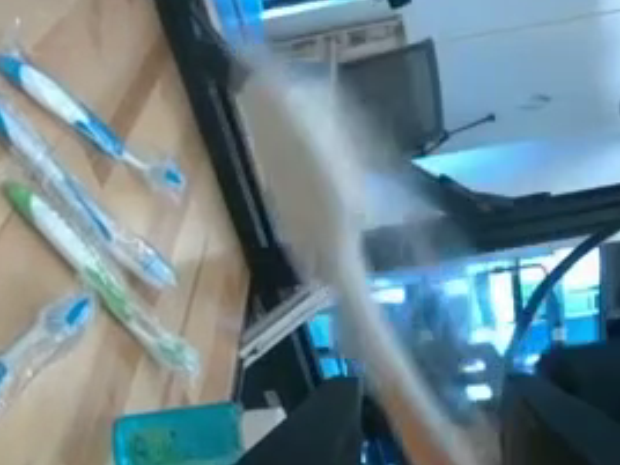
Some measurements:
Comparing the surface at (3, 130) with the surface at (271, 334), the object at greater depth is the surface at (271, 334).
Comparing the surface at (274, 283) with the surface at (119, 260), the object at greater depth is the surface at (274, 283).
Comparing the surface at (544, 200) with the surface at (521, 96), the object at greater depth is the surface at (521, 96).
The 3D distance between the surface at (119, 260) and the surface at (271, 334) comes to 26.0 cm.
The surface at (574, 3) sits 431.8 cm from the camera.
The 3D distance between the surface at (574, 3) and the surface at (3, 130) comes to 451.0 cm.
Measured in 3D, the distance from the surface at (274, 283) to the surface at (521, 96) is 412.8 cm.
